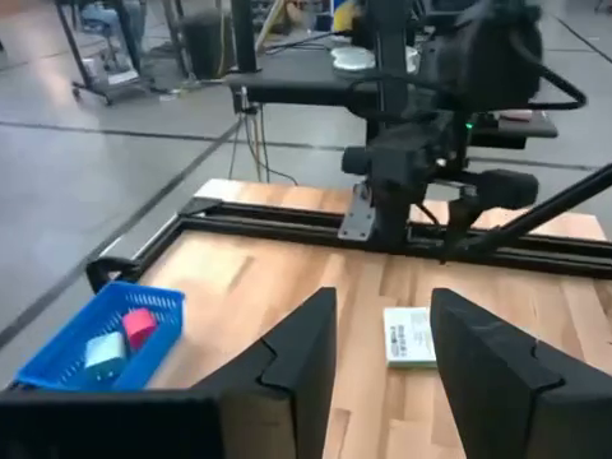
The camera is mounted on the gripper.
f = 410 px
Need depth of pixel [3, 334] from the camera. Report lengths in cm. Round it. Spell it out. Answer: One hundred seventy-nine centimetres
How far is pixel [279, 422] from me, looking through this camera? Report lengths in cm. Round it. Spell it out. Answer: Five centimetres
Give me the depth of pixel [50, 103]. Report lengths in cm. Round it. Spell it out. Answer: Four hundred eleven centimetres
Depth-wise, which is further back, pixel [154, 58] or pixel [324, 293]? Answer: Pixel [154, 58]
